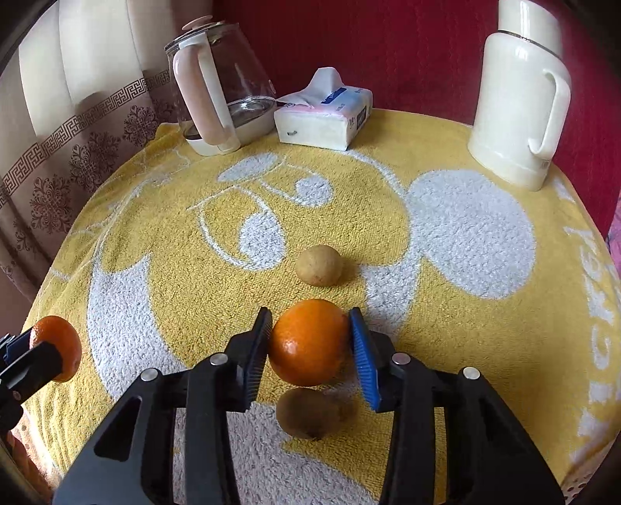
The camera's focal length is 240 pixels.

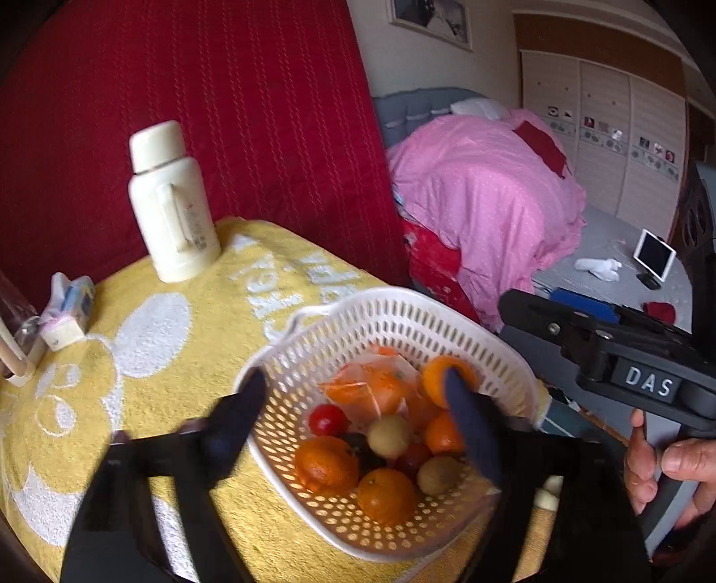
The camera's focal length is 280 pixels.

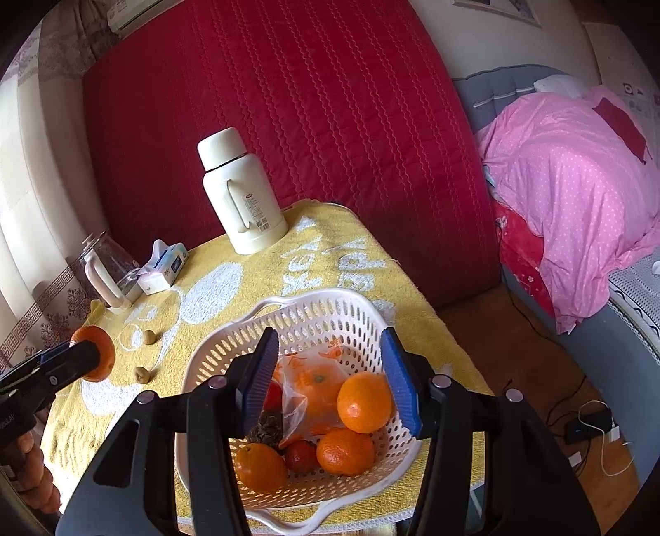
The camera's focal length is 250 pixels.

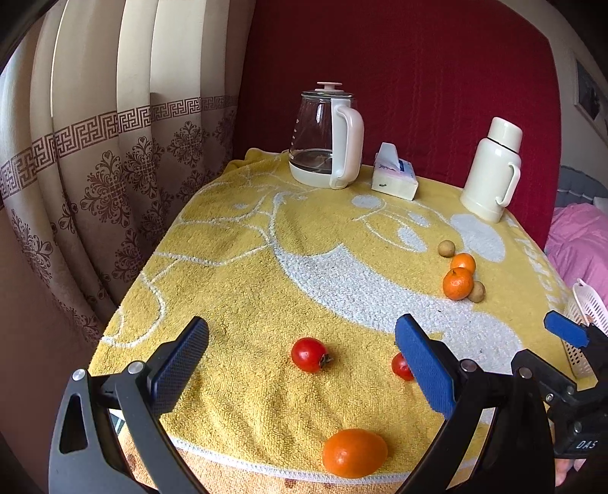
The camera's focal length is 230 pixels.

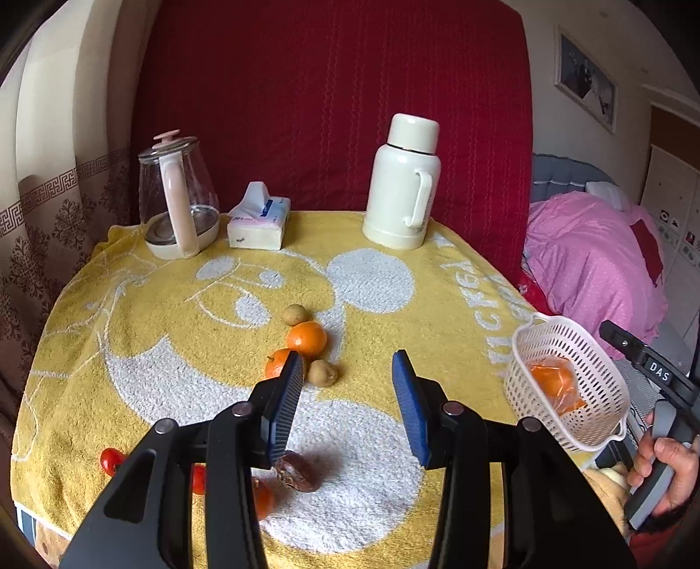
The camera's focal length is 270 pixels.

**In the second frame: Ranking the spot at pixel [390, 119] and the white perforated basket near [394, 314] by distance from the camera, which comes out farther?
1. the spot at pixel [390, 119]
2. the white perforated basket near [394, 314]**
1. the spot at pixel [390, 119]

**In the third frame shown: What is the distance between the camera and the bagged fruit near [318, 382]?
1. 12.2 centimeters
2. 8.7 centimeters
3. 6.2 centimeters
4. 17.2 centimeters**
4. 17.2 centimeters

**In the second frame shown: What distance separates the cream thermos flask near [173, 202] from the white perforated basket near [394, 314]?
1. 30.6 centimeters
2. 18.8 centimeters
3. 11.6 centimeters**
1. 30.6 centimeters

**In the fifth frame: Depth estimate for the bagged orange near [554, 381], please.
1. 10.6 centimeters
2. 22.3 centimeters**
2. 22.3 centimeters

